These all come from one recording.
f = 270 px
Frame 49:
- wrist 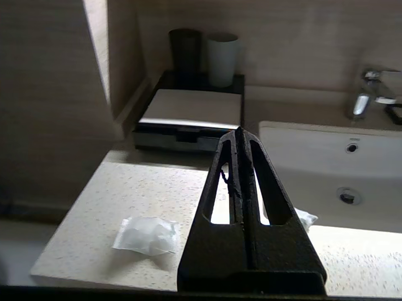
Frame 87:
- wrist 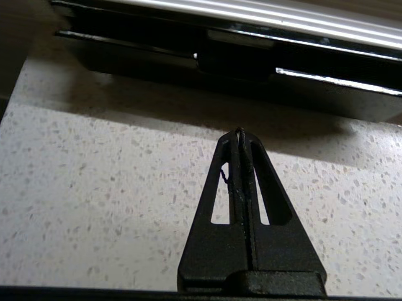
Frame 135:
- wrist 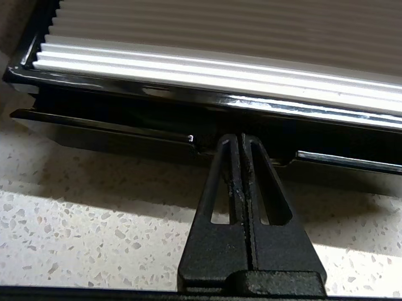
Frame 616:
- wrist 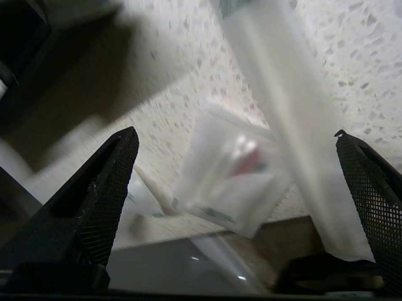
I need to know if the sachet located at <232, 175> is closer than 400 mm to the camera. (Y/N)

Y

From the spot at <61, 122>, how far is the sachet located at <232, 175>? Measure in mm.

149

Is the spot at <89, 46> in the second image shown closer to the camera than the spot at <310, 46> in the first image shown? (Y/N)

Y

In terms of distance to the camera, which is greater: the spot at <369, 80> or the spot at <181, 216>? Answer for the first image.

spot at <369, 80>

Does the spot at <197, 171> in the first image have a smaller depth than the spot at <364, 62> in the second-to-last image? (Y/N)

N

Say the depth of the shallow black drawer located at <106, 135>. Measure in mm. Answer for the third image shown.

126

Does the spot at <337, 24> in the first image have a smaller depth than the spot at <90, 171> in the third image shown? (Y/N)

N

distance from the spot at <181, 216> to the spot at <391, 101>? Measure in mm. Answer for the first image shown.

490

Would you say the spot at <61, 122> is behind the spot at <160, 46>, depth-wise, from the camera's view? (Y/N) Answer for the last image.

Y

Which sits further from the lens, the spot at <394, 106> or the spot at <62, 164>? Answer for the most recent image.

spot at <62, 164>

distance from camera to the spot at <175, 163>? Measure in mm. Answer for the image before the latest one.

148

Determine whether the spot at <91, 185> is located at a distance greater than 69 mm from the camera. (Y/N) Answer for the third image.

Y

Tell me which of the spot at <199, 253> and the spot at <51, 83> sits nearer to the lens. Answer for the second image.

spot at <199, 253>

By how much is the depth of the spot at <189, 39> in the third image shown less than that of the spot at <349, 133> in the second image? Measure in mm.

68

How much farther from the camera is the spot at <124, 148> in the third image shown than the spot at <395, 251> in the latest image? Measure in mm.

58

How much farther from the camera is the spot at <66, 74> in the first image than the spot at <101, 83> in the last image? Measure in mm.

339

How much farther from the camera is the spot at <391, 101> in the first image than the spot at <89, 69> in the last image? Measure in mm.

366

